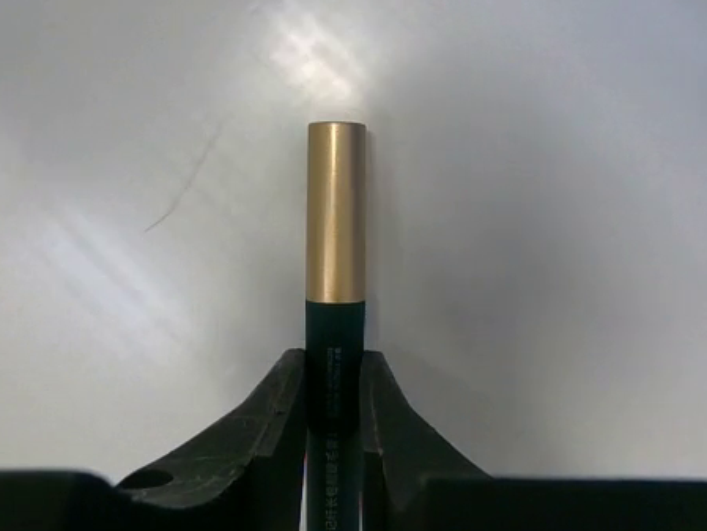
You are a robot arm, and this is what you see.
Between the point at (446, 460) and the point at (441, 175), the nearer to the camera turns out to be the point at (446, 460).
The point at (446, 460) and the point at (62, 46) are 12.5 centimetres apart.
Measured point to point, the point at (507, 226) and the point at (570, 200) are 1.6 centimetres apart.
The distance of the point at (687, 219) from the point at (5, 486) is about 15.0 centimetres.
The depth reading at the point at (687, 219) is 14.5 centimetres.
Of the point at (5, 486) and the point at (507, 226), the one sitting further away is the point at (507, 226).
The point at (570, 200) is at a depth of 14.5 centimetres.
